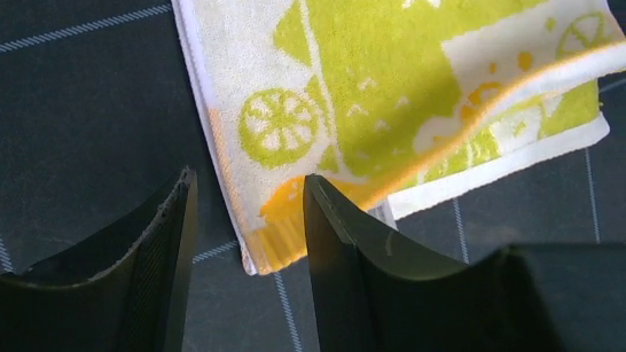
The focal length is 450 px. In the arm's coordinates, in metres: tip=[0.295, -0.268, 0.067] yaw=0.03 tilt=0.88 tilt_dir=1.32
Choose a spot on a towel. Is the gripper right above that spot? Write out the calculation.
Towel: at (398, 29)
Going straight down, the gripper lands at: (215, 167)
Offset right in the picture ≈ 0.088 m
Offset up in the picture ≈ 0.064 m
Picture right, in the arm's axes = (cos(yaw), sin(yaw)) = (cos(0.03), sin(0.03)) = (1.000, 0.030)
Picture up, in the arm's axes = (-sin(yaw), cos(yaw)) = (-0.030, 1.000)
Move = offset right × picture right + offset up × picture up = 0.088 × (1.000, 0.030) + 0.064 × (-0.030, 1.000) = (0.086, 0.067) m
New position = tip + move = (0.295, -0.268) + (0.086, 0.067) = (0.381, -0.201) m
Distance to move = √(0.086² + 0.067²) = 0.109 m
Lined up (within 0.02 m)? 0.109 ≥ 0.02, so no
